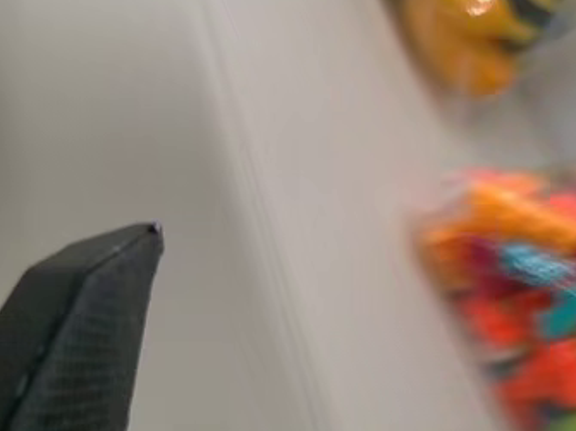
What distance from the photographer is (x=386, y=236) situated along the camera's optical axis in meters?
0.34

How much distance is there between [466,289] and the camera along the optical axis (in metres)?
0.33

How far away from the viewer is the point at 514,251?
311mm

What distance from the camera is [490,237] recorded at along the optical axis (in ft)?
1.04

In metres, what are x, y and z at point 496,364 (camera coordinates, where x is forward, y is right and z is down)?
(0.321, 0.099, 0.071)

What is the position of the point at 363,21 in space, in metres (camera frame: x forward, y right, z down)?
(0.440, 0.050, -0.129)

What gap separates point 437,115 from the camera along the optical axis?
44.8 centimetres

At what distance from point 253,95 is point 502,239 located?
5.36 inches

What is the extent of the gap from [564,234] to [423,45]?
199 millimetres

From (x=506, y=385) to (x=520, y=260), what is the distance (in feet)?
0.20

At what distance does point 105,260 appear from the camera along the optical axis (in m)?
0.08

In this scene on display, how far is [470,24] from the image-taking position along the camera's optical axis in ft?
1.33

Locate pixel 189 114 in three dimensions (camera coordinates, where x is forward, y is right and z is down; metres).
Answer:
(0.288, -0.041, -0.043)

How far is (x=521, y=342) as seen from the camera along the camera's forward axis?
1.019 feet

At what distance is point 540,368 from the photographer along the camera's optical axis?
12.05 inches

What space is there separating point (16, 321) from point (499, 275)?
27.7 cm
